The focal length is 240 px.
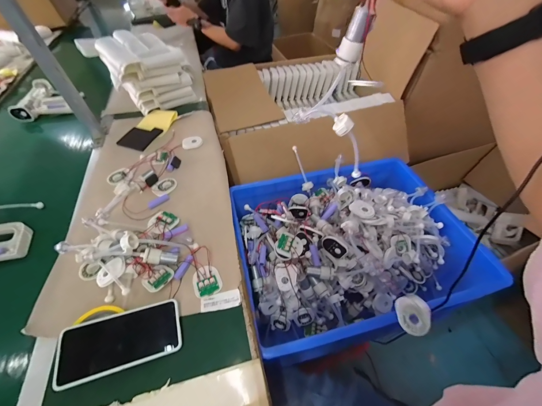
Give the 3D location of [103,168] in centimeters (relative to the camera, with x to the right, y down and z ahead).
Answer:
(-43.3, -9.0, 62.1)

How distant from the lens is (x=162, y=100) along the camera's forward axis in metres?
0.774

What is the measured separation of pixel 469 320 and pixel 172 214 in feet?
4.356

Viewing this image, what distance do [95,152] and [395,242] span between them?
0.855 metres

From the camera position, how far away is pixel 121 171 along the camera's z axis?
24.09 inches

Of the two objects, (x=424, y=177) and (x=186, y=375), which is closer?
(x=186, y=375)

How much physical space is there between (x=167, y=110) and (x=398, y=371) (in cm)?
136.6

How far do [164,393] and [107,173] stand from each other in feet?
1.662

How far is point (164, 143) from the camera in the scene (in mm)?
686

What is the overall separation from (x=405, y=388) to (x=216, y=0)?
6.941 feet

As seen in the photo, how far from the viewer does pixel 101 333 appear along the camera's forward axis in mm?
377

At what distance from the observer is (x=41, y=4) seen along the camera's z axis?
1288 millimetres

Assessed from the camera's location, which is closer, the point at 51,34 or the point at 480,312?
the point at 480,312

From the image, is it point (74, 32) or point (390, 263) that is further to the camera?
point (74, 32)

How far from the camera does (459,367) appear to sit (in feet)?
3.361

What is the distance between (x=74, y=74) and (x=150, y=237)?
160.3 centimetres

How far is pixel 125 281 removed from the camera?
44.1 cm

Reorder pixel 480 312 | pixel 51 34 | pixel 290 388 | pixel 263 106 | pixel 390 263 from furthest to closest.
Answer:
pixel 51 34 → pixel 480 312 → pixel 263 106 → pixel 390 263 → pixel 290 388

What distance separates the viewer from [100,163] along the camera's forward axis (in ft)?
2.110

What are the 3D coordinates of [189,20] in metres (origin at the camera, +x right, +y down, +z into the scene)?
(-0.414, -0.936, 1.223)

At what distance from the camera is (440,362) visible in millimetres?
1046

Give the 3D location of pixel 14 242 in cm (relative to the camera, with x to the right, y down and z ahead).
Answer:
(-52.0, 8.1, 48.5)

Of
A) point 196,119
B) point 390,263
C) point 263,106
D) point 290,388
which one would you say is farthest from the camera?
point 263,106
